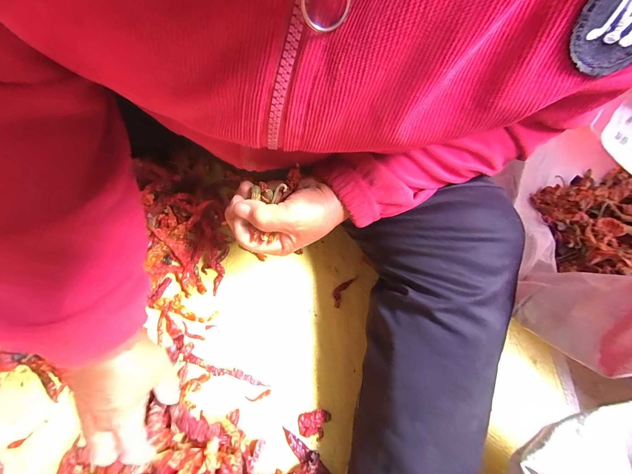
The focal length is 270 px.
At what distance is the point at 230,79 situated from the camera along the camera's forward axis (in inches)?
5.00

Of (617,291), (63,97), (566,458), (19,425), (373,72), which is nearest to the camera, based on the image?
(373,72)

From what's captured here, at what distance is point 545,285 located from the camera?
0.849ft

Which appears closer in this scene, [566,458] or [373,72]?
[373,72]

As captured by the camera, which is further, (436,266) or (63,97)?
(436,266)

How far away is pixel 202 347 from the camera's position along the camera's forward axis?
1.044 feet

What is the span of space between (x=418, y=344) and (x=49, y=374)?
15.70 inches

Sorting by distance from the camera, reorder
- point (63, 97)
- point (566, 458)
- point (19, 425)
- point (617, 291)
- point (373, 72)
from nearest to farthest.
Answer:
point (373, 72)
point (63, 97)
point (566, 458)
point (617, 291)
point (19, 425)

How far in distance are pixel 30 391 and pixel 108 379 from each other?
0.181m

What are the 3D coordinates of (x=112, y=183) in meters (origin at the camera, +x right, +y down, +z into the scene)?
(-0.159, -0.042, 0.208)

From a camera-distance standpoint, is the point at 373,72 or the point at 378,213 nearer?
the point at 373,72

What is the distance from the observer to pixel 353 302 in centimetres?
34.5

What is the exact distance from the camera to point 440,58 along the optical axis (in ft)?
0.368

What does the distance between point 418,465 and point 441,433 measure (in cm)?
3.0

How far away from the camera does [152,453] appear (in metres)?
0.247

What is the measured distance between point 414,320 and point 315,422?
0.167 meters

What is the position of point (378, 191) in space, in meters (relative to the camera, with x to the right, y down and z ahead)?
(0.051, -0.037, 0.217)

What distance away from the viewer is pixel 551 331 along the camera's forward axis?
240 mm

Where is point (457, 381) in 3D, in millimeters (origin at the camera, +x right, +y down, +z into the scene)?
(114, 116, 213)

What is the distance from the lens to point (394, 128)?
137 mm

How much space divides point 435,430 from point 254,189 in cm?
24.3

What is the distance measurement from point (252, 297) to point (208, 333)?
68 millimetres

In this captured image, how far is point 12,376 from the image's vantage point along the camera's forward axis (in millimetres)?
305
